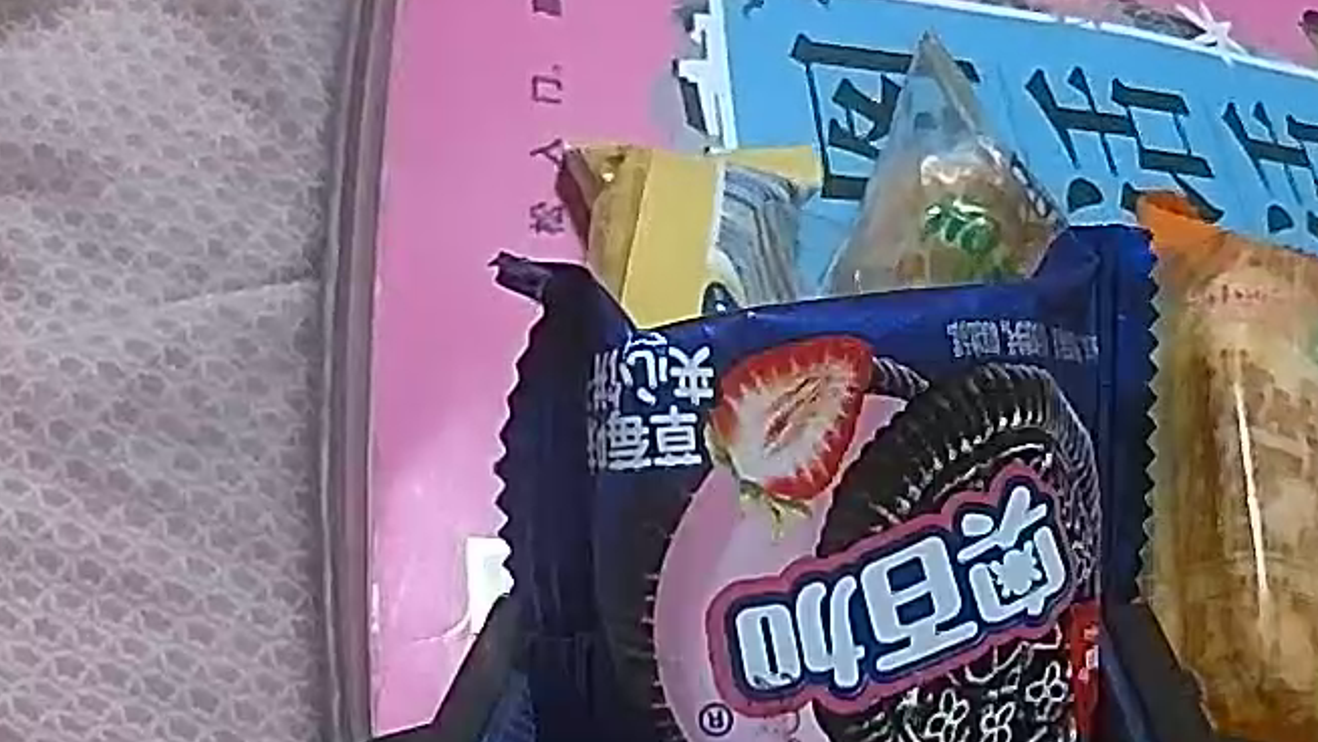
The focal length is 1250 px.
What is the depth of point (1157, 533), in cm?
17.8
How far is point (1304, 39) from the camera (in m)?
0.293
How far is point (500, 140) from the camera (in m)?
0.192
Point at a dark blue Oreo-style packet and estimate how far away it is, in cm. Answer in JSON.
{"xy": [821, 551], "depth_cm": 10.0}
